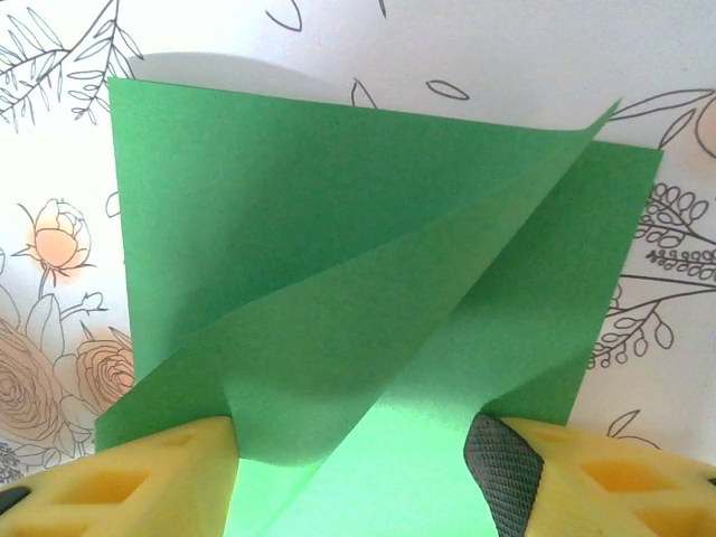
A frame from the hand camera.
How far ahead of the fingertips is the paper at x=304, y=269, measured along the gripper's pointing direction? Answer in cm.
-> 0.8 cm
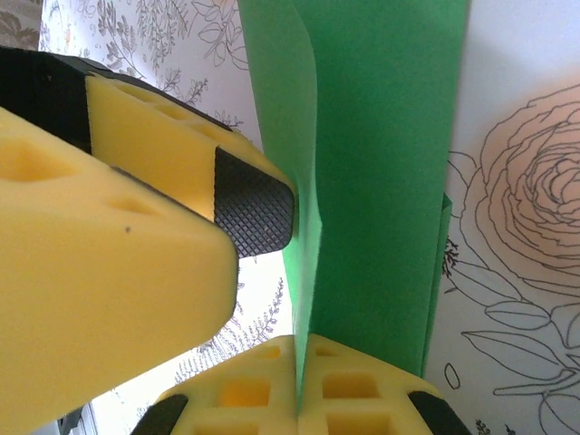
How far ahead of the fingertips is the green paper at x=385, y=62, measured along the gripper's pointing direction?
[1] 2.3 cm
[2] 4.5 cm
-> 1
